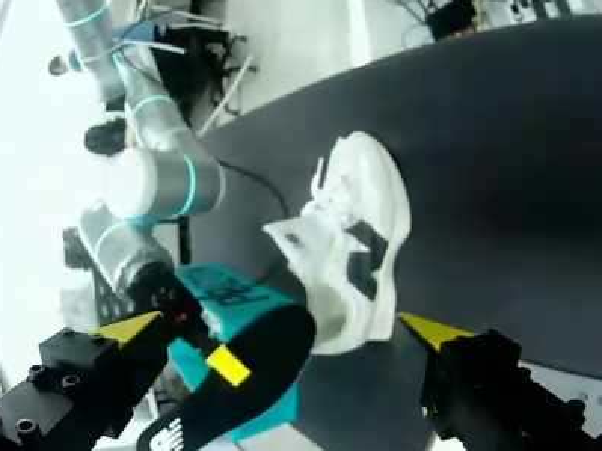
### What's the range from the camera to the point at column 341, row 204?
roughly 0.378 m

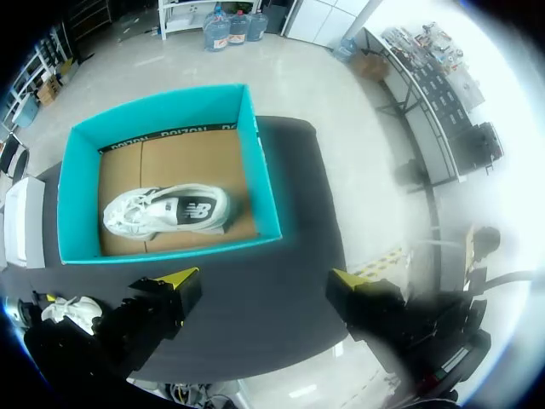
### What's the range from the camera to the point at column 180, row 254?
roughly 0.213 m

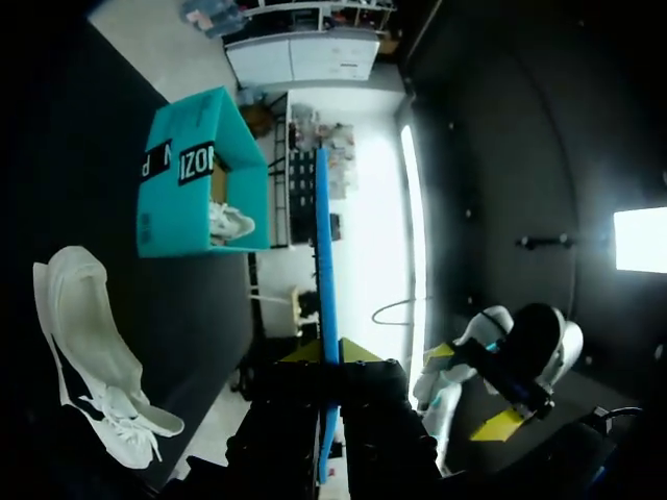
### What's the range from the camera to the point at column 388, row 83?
roughly 2.573 m

